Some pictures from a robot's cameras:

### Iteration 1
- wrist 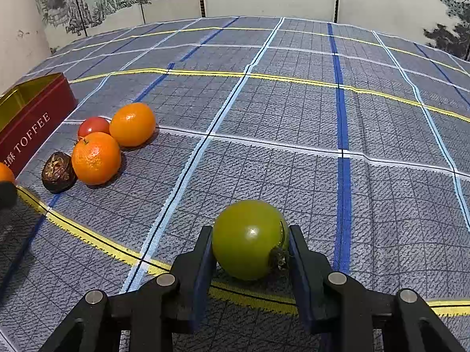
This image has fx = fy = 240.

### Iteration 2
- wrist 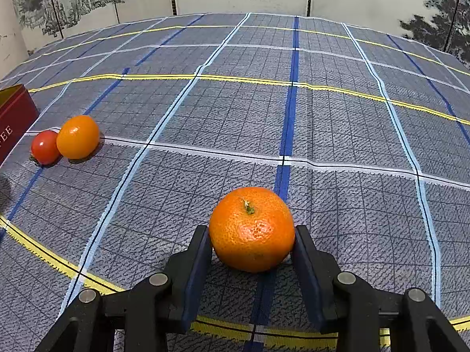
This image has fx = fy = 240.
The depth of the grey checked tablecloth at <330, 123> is 19.0 cm.
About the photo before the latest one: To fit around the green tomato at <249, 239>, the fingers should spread 3.2 cm.

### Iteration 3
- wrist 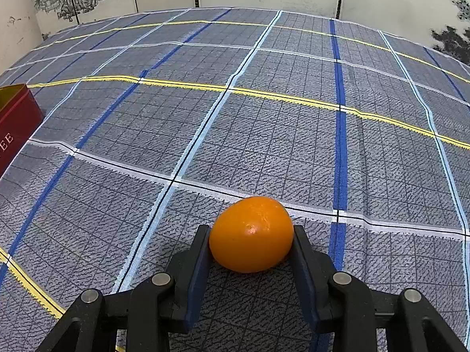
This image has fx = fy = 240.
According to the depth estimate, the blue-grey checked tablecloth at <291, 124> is 18.4 cm from the camera.
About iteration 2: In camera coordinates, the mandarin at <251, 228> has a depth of 9.6 cm.
